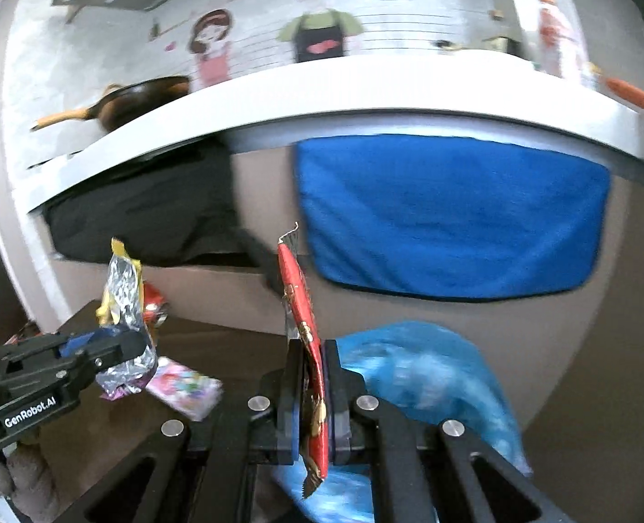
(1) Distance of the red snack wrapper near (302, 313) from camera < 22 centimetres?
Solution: yes
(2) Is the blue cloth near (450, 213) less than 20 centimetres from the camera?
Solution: no
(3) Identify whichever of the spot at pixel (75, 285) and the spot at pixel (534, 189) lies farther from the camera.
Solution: the spot at pixel (75, 285)
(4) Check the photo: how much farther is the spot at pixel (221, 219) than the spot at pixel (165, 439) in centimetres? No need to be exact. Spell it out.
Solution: twenty-seven centimetres
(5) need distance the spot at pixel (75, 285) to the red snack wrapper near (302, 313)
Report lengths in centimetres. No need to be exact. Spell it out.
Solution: eighty-five centimetres
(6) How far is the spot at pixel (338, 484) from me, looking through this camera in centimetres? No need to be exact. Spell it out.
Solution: nineteen centimetres
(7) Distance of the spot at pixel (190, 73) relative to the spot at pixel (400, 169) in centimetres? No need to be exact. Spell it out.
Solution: ninety-eight centimetres
